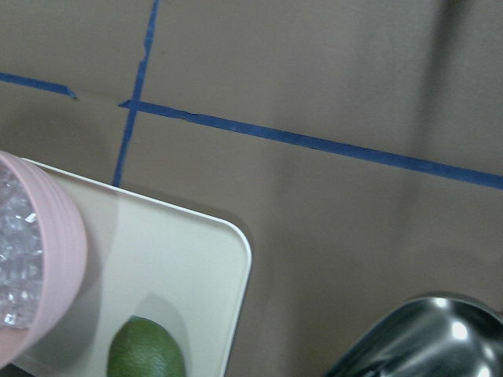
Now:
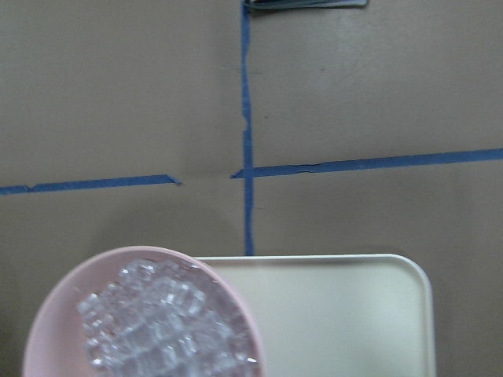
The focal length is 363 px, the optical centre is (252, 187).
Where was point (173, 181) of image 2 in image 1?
[70, 94]
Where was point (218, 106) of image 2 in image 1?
[125, 29]
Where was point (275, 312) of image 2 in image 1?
[121, 241]
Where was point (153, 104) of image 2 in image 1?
[71, 11]
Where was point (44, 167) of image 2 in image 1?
out of view
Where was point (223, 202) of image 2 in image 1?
[106, 127]
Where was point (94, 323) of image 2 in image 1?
out of view
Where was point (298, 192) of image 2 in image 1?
[171, 136]
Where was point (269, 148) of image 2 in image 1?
[158, 85]
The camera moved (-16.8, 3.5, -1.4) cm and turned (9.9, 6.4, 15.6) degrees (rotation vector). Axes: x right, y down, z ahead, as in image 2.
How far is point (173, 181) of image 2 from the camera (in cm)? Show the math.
Match in image 1: (70, 94)
Lens distortion: small
Without the rotation = (70, 94) rotated by (-9.9, -6.4, -15.6) degrees = (9, 214)
Disparity in x = 9 - 173 = -164 px
Pixels from centre = 9 - 252 = -243 px
Depth = (focal length * move right - pixels from centre * move ahead) / disparity = (363 * (-16.8) - (-243) * (-1.4)) / (-164) = (-6098.4 - 340.2) / (-164) = -6438.6 / (-164) = 39.3 cm
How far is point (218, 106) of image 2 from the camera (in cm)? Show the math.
Match in image 1: (125, 29)
Lens distortion: small
Without the rotation = (125, 29) rotated by (-9.9, -6.4, -15.6) degrees = (55, 137)
Disparity in x = 55 - 218 = -163 px
Pixels from centre = 55 - 252 = -197 px
Depth = (focal length * move right - pixels from centre * move ahead) / disparity = (363 * (-16.8) - (-197) * (-1.4)) / (-163) = (-6098.4 - 275.8) / (-163) = -6374.2 / (-163) = 39.1 cm
